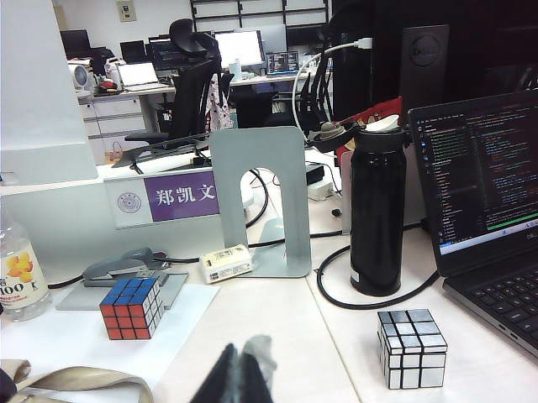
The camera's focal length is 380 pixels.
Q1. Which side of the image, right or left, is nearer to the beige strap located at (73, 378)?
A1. Left.

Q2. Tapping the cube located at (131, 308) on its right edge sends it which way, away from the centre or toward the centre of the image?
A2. Away from the centre.

